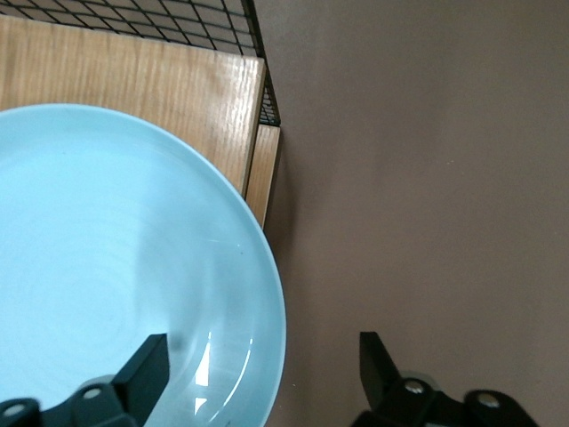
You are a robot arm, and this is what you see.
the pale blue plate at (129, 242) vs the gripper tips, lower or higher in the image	higher
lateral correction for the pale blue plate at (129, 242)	5.9 cm to the left
